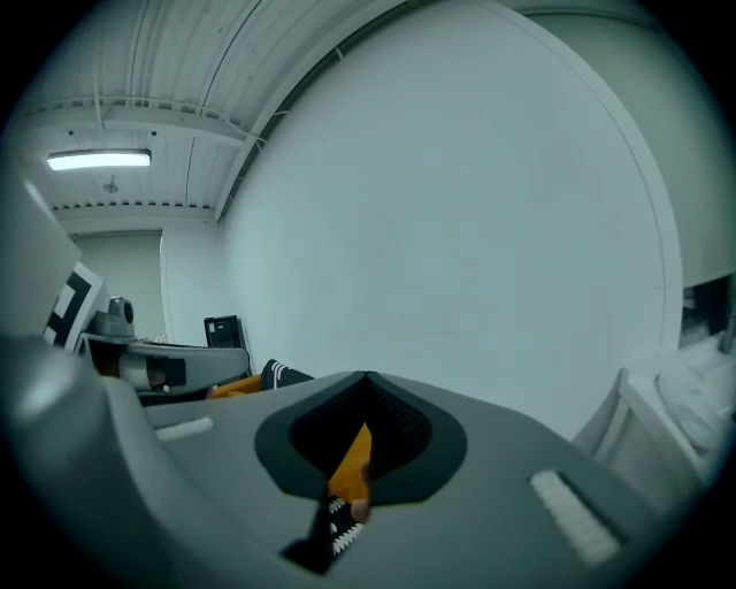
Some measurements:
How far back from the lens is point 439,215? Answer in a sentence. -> The distance from the camera to point 439,215 is 448 millimetres.
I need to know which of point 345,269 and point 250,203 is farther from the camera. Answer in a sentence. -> Out of point 345,269 and point 250,203, the one further from the camera is point 250,203.
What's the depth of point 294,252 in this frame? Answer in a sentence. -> In this image, the depth of point 294,252 is roughly 906 millimetres.
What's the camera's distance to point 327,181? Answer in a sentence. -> The z-distance from the camera to point 327,181 is 715 millimetres.
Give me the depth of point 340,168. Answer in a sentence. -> From the viewpoint of this photo, point 340,168 is 656 millimetres away.
